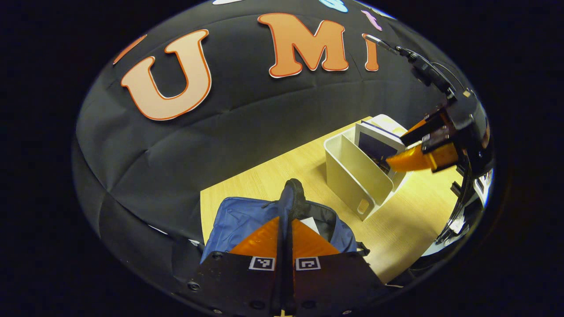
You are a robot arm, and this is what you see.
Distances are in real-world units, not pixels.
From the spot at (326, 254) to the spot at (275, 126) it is 51.3 centimetres.
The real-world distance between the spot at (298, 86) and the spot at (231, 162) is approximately 42.7 centimetres.
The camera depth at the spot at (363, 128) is 32.5 centimetres.
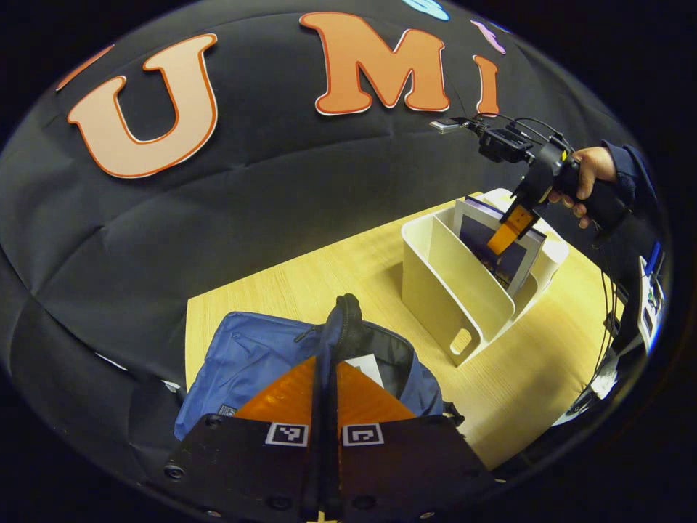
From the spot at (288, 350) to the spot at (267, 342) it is 3.9 centimetres.
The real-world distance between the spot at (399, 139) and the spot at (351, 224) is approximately 28.7 centimetres.
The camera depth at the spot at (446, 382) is 33.7 centimetres.
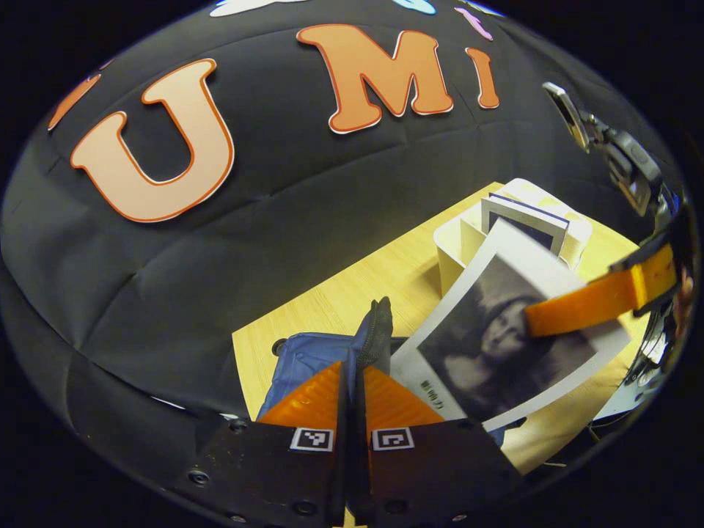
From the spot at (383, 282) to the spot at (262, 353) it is 37.7 centimetres.
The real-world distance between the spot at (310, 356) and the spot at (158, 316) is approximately 39.6 centimetres.
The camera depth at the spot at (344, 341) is 40.1 centimetres.
